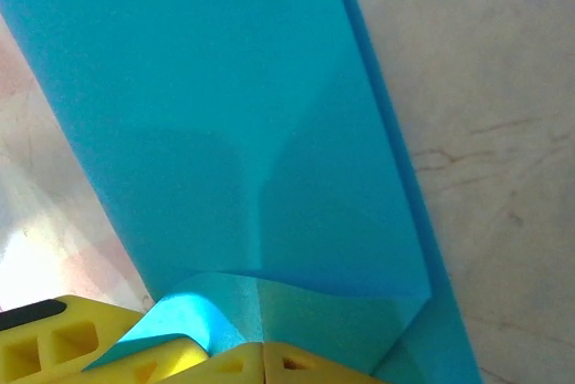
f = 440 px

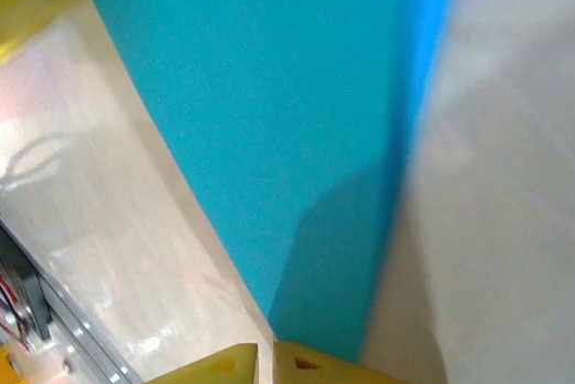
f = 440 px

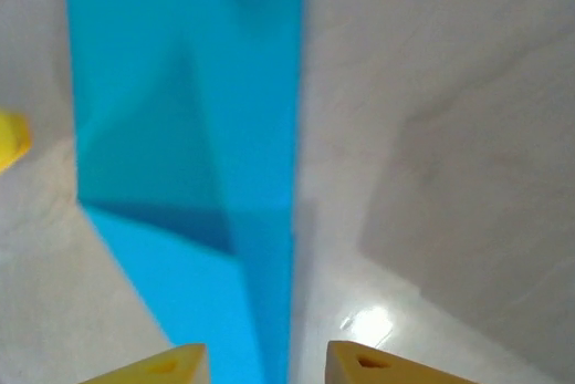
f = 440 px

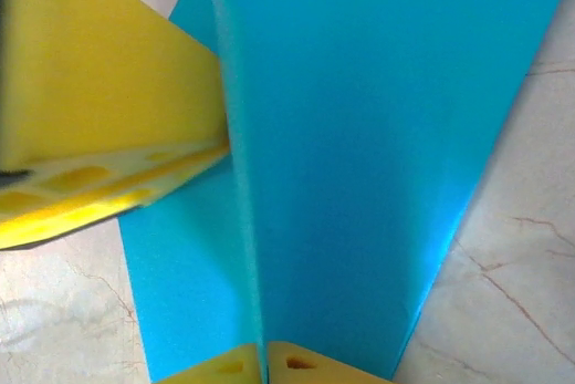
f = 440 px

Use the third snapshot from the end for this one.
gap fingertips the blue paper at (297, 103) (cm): 5.8
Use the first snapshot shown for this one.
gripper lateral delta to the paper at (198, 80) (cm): 1.2 left
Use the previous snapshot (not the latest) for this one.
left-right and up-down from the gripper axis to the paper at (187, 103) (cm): 2.6 left, 3.8 up
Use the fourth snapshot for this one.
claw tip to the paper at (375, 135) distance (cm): 5.4
